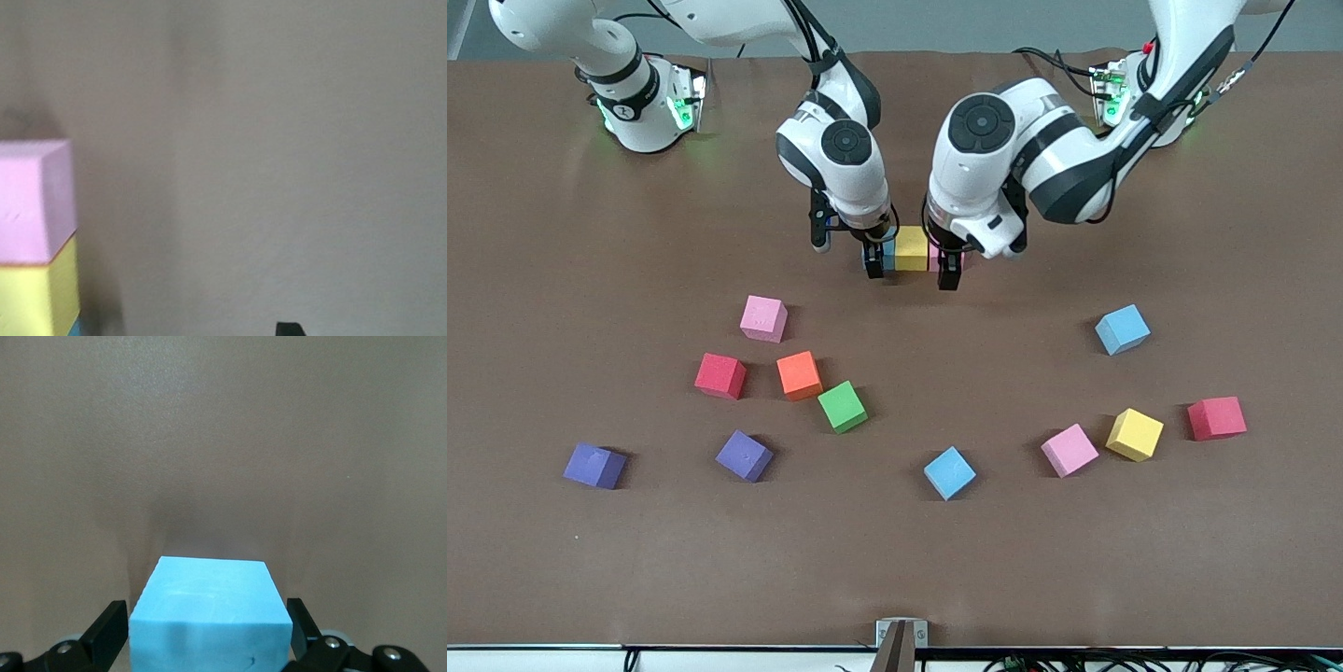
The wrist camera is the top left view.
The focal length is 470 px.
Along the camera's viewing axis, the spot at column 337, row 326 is 13.6 inches out.
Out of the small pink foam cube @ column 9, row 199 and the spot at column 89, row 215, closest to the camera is the small pink foam cube @ column 9, row 199.
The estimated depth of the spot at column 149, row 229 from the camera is 12.8 inches.
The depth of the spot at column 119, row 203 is 12.6 inches.
